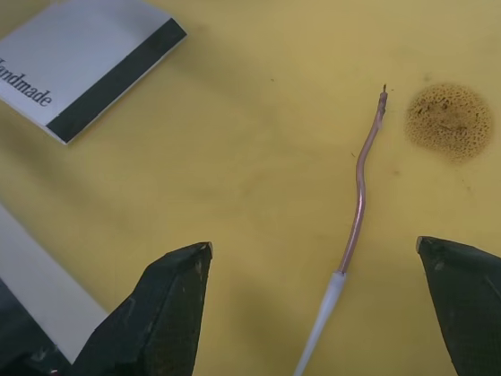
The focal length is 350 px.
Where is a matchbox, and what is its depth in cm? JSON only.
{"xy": [90, 63], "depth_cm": 17.2}
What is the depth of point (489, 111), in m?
0.154
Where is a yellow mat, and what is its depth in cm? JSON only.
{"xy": [224, 179], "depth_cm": 15.0}
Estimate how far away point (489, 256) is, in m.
0.080
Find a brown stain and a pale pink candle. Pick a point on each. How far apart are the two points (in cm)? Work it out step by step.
Brown stain: pixel (448, 120), depth ≈ 15.4 cm
Pale pink candle: pixel (360, 203), depth ≈ 14.2 cm
Offset across the image ≈ 5.6 cm
Depth offset = 15.4 − 14.2 = 1.2 cm
Distance = √(offset across the image² + depth offset²) = √(5.6² + 1.2²) = 5.7 cm
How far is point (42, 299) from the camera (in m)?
0.139
